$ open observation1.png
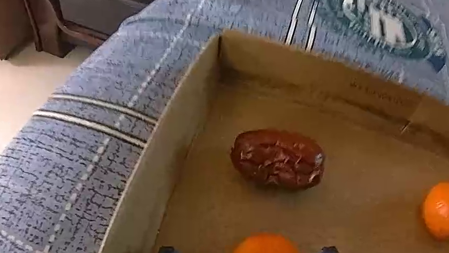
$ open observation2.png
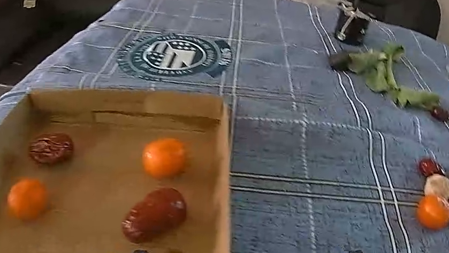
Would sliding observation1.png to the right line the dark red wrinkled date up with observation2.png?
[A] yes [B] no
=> B
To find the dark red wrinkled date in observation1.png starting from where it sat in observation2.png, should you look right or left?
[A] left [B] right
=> B
